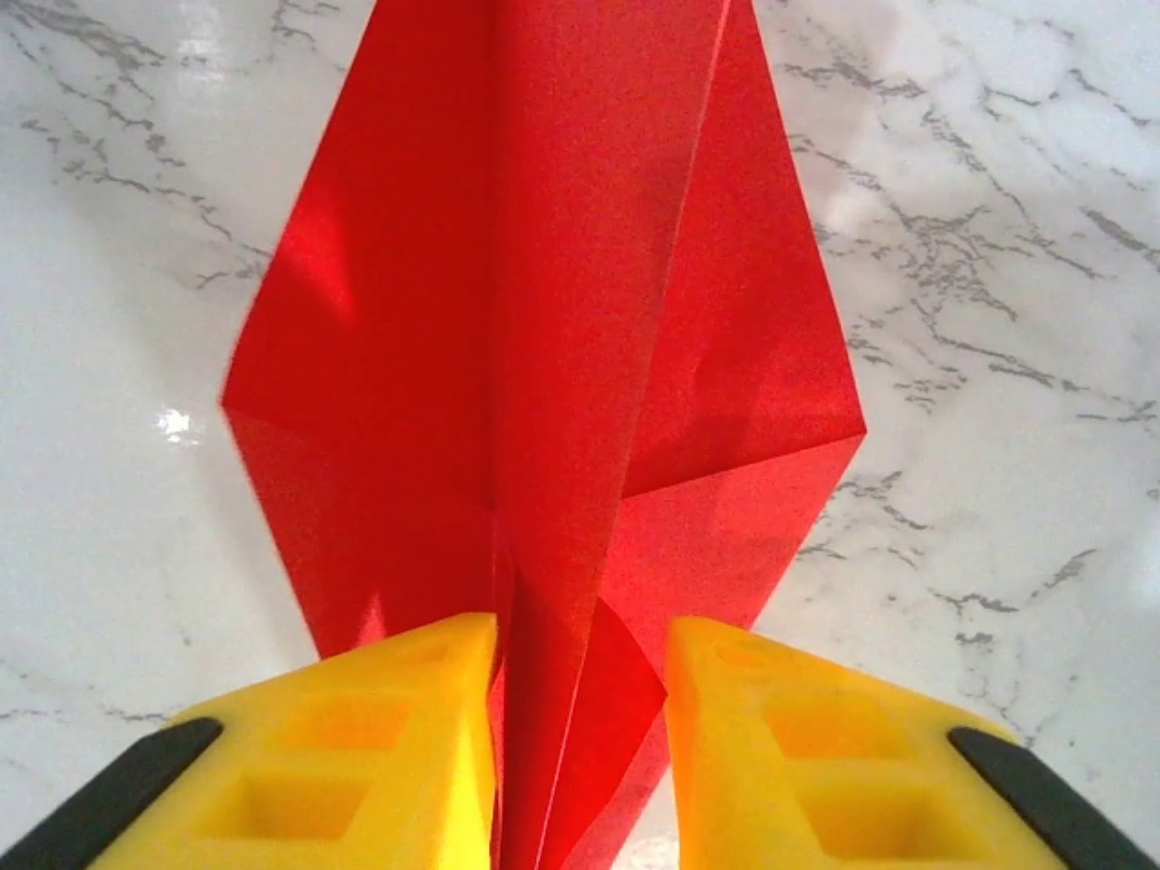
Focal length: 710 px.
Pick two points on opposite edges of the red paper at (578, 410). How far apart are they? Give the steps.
Physical size ≈ 10.1 cm
Edges: (260, 498), (842, 339)
Size in pixels = √((842 − 260)² + (498 − 339)²) = 603 px
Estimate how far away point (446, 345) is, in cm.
11.7
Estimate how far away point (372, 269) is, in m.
0.115
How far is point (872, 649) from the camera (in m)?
0.126
